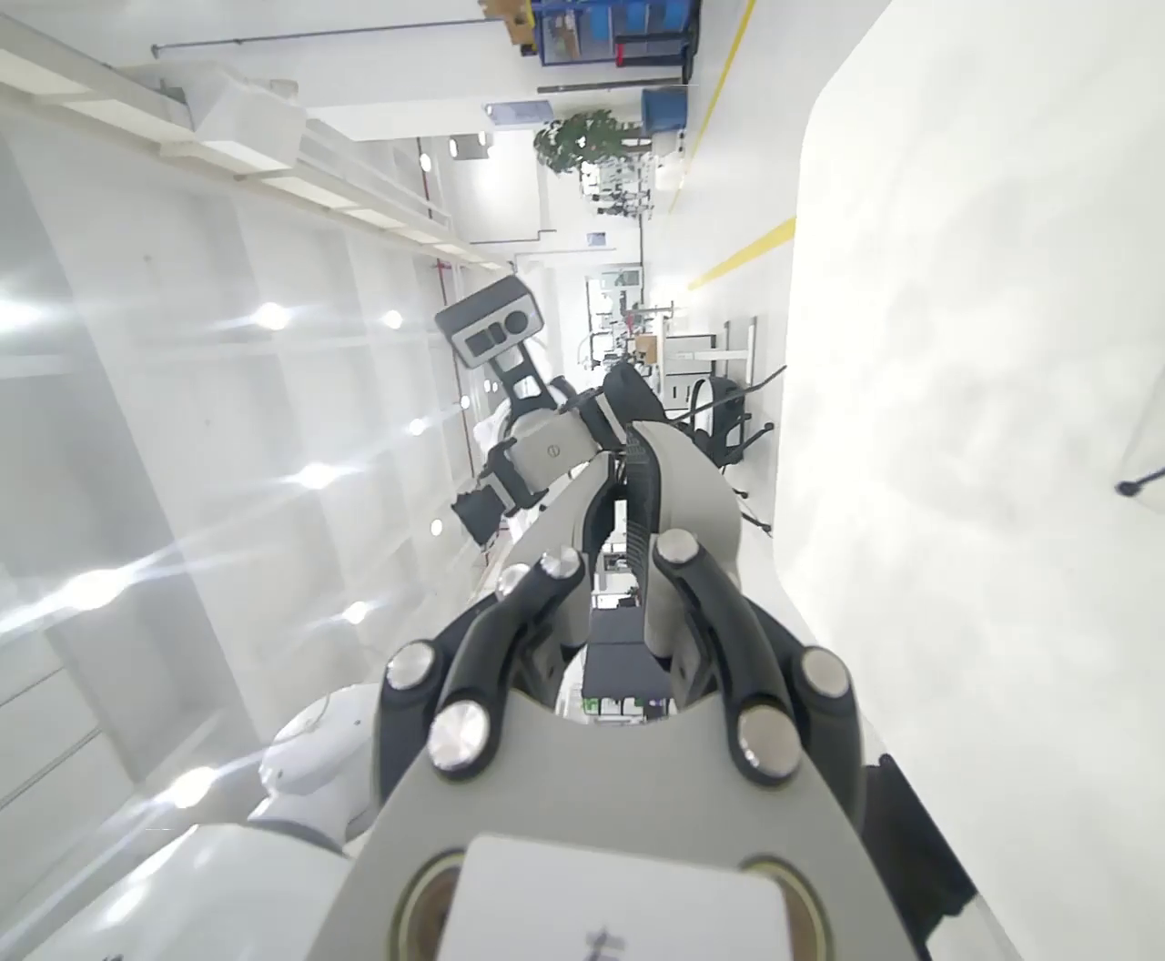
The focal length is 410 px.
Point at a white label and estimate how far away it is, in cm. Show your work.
Location: (619, 902)
Edges: (454, 898), (784, 898)
Apparent span = 784 - 454 = 330 px
Physical span ≈ 3.8 cm
Depth = focal length × physical span / apparent span = 410 × 3.8 / 330 = 4.7 cm
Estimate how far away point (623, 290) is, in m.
6.745
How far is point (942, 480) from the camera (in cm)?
27.4
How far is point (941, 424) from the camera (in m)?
0.275
